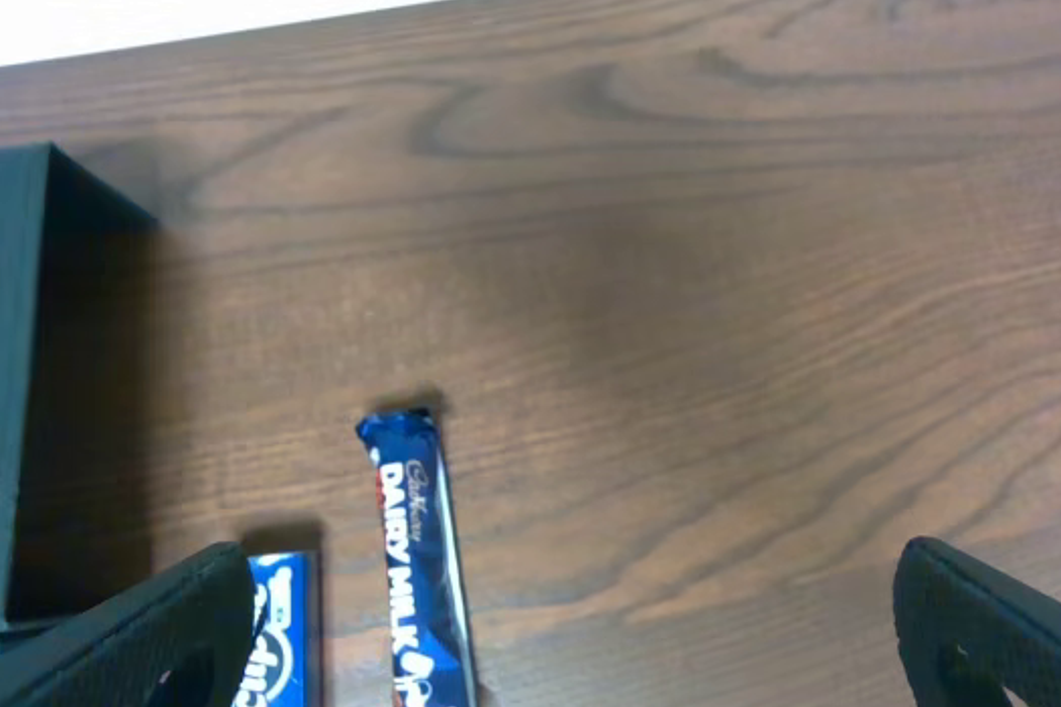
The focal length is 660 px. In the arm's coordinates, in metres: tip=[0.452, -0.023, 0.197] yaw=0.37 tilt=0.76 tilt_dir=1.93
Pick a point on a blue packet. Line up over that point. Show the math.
Blue packet: at (445, 645)
Spot straight below the gripper: (560, 584)
Gap right in the image ~ -0.047 m
Gap up in the image ~ -0.024 m
Image right, in the arm's axes = (cos(yaw), sin(yaw)) = (cos(0.37), sin(0.37)) = (0.932, 0.362)
Image up, in the arm's axes = (-sin(yaw), cos(yaw)) = (-0.362, 0.932)
Move = gap right * image right + gap up * image up = -0.047 * (0.932, 0.362) + (-0.024) * (-0.362, 0.932) = (-0.035, -0.039) m
Goal = tip + move = (0.452, -0.023) + (-0.035, -0.039) = (0.417, -0.062) m
Length of the move = sqrt((-0.035)**2 + (-0.039)**2) = 0.052 m
Lined up to begin with (within 0.02 m)? 0.052 >= 0.02, so no
